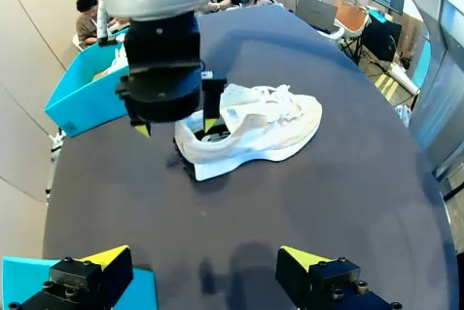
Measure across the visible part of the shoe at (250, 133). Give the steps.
Physical size: about 13.6 cm
Edge pixels: (238, 84), (257, 160)
Size in pixels = sqrt((257 - 238)^2 + (160 - 84)^2) = 78 px
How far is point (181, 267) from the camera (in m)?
0.311
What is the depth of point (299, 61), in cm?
49.6
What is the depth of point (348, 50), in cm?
153.4
